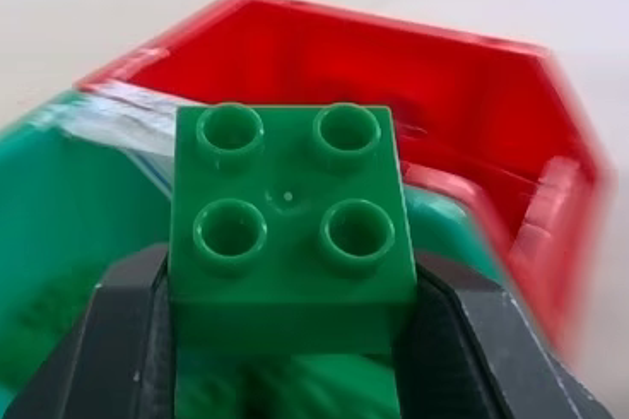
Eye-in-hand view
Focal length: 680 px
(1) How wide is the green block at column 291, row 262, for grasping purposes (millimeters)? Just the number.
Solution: 32
